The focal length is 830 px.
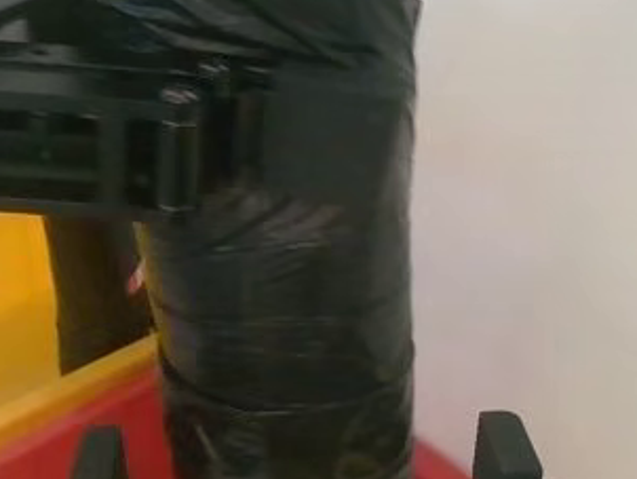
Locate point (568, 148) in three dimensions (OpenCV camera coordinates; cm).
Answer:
(8.3, -3.0, 28.3)

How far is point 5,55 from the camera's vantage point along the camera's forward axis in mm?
112

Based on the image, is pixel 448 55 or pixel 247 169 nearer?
pixel 247 169

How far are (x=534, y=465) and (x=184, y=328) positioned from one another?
7.2 centimetres

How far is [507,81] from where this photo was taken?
0.29 meters

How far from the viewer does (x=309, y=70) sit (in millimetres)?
118

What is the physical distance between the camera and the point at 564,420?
1.031 ft

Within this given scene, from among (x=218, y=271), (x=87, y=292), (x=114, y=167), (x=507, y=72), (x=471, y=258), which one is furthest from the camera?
(x=87, y=292)

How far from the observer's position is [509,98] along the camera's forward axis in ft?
0.96

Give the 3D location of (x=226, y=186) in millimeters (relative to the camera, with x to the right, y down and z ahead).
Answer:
(-14, -8, 123)

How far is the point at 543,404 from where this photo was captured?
12.56 inches

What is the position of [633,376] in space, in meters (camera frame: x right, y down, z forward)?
(0.108, 0.048, 0.289)

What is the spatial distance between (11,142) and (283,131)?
38 mm

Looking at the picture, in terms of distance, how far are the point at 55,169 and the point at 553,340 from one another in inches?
9.29

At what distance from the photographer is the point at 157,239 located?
134 millimetres

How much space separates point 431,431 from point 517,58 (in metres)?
0.17

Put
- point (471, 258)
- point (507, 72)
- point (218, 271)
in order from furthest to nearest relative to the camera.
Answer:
point (471, 258) > point (507, 72) > point (218, 271)

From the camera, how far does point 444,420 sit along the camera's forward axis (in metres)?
0.36

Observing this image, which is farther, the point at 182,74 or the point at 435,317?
the point at 435,317

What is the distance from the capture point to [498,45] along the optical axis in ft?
0.95

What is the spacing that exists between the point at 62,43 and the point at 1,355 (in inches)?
15.67

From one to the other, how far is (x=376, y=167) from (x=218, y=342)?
39 mm

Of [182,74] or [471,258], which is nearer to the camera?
[182,74]
